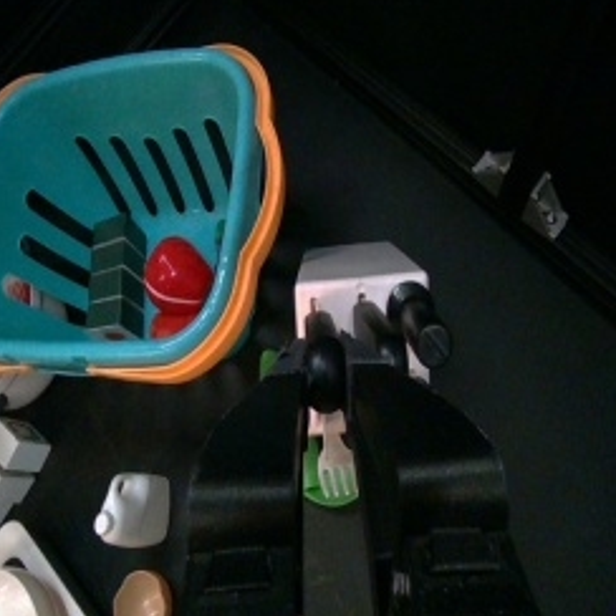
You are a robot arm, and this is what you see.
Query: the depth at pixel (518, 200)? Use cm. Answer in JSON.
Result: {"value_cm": 30.7}
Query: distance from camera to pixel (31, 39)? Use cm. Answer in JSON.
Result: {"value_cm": 54.9}
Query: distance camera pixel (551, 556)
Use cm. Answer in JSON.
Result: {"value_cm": 27.0}
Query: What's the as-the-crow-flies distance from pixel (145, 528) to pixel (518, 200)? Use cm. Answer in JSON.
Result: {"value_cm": 34.8}
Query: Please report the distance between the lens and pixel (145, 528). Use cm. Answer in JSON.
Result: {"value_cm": 30.5}
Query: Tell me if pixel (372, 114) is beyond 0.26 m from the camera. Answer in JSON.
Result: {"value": true}
